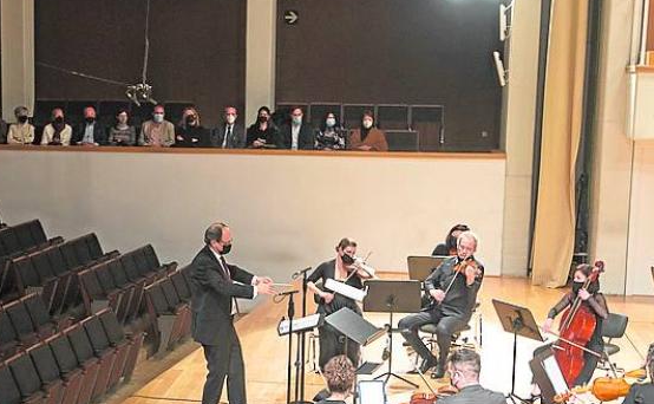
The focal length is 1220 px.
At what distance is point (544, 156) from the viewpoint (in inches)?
522

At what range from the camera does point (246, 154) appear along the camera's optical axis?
13771 millimetres

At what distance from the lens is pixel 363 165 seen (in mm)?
13726

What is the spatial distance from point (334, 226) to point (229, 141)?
5.16 feet

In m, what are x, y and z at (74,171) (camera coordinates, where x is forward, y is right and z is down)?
(13.98, -2.91, -0.35)

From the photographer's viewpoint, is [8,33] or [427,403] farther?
[8,33]

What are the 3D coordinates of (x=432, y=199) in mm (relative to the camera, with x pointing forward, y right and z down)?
(13711, 1161, -27)

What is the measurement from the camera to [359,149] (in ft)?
46.2

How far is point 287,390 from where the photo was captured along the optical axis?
8387 mm

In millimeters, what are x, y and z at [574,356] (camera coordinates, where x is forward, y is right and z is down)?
(8528, 1694, 1063)

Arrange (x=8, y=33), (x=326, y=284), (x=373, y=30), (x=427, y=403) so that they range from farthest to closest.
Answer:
(x=373, y=30) → (x=8, y=33) → (x=326, y=284) → (x=427, y=403)

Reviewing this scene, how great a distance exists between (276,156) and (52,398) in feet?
19.7

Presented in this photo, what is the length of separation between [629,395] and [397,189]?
753 cm

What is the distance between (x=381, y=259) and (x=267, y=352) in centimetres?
403

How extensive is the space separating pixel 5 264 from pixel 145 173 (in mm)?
2938

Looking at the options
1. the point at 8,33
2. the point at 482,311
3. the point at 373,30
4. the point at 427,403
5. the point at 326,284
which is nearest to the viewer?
the point at 427,403

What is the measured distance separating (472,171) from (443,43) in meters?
3.87

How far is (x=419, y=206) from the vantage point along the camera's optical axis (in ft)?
45.0

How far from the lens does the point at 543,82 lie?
1353cm

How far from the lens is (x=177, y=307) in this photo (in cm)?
1141

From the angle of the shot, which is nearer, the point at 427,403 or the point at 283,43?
the point at 427,403

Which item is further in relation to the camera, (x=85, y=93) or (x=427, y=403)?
(x=85, y=93)

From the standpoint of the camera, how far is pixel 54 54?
17358mm
